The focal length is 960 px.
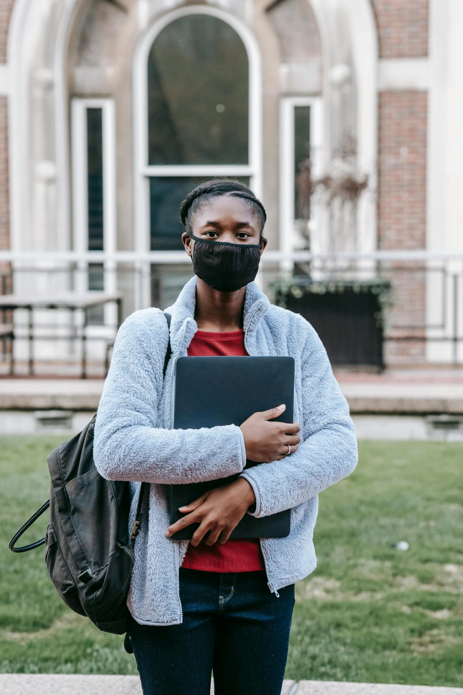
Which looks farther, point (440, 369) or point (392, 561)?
point (440, 369)

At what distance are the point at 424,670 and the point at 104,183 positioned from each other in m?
8.91

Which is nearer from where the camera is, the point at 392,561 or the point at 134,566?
the point at 134,566

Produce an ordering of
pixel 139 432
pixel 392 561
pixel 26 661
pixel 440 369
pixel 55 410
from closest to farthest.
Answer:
pixel 139 432 → pixel 26 661 → pixel 392 561 → pixel 55 410 → pixel 440 369

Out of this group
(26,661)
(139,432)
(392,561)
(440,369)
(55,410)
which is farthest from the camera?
(440,369)

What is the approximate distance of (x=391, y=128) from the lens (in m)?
11.1

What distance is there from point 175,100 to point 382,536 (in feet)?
24.5

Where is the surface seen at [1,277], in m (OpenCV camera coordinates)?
(-2.65, -0.81, 11.02)

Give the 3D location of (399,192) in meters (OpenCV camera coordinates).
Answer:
(1.94, -1.80, 11.13)

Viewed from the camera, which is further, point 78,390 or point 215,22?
point 215,22

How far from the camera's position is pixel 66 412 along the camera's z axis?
27.2ft

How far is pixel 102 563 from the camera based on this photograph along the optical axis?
6.98ft

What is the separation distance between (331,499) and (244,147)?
6394mm

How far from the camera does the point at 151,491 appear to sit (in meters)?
2.14

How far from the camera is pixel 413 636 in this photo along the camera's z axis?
426 cm

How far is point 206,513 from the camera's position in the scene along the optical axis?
2.06 m

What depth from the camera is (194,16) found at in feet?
38.1

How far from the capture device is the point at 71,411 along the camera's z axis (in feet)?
27.2

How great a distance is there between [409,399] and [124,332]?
6.05m

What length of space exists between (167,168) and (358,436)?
514cm

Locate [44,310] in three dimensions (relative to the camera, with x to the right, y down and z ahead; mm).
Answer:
(-2234, -441, 11462)

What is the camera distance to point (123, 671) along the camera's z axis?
394cm

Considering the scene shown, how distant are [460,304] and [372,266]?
1064 mm
